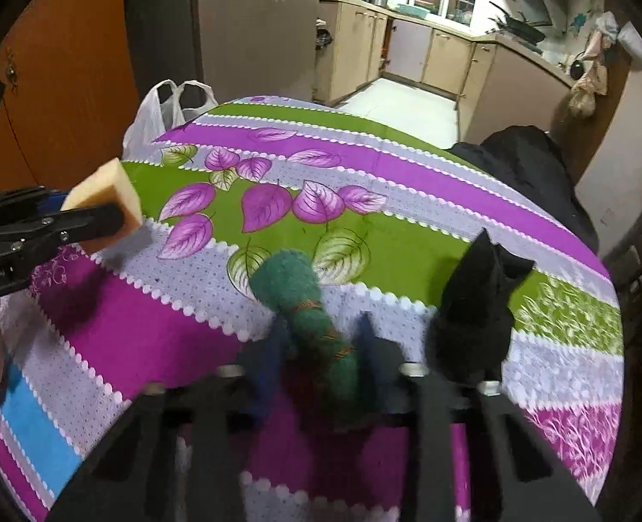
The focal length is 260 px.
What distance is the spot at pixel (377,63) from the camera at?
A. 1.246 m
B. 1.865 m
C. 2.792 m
B
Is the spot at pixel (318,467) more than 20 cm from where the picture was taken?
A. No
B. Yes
A
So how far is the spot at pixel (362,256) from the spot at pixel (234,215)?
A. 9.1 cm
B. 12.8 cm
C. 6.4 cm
A
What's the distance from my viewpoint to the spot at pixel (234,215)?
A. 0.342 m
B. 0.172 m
B
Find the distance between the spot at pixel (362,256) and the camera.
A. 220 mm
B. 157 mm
B
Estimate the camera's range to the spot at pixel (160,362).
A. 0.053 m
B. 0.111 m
B
